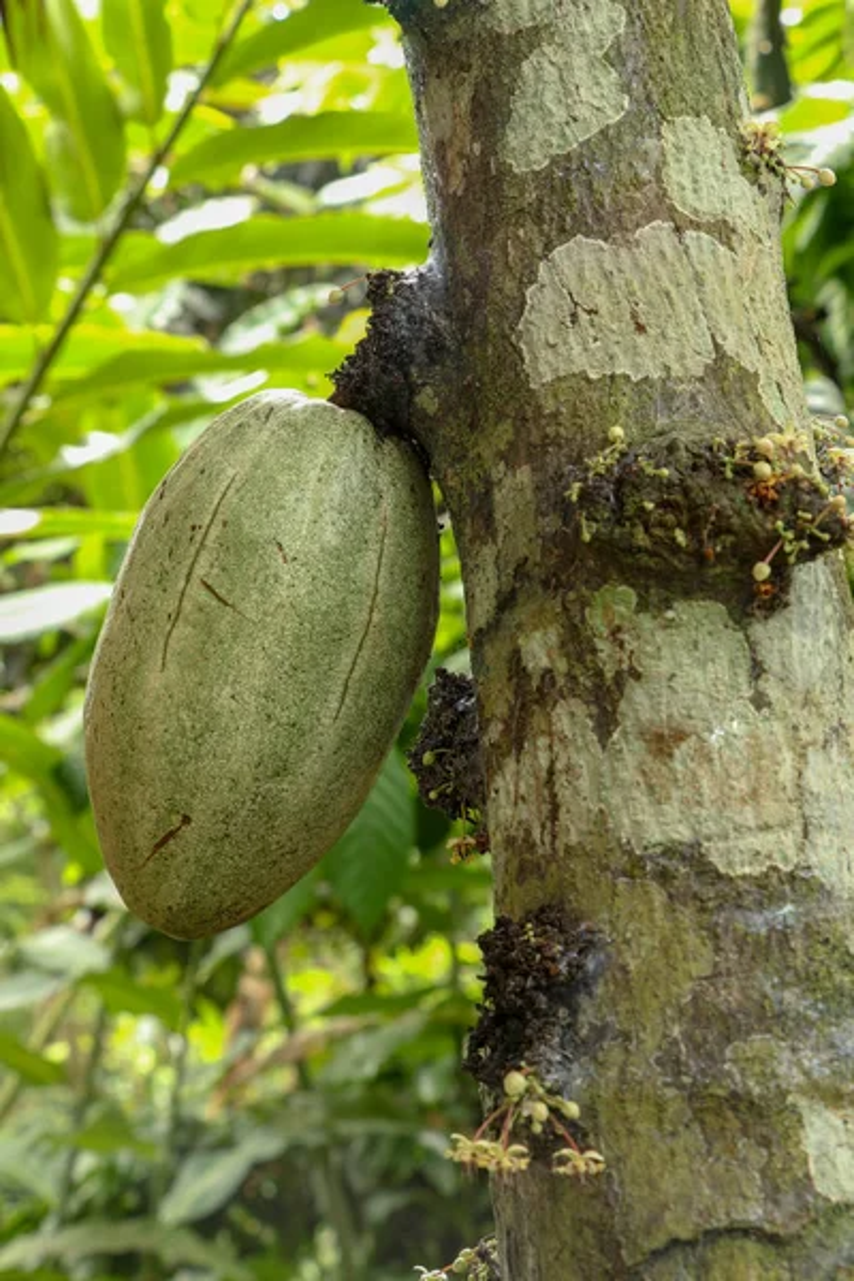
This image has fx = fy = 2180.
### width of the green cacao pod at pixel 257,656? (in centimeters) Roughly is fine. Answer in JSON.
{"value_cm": 9}

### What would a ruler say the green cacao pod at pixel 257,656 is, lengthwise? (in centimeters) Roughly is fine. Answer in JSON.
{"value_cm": 16}

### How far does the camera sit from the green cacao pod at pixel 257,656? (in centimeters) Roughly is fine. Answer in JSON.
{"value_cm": 65}

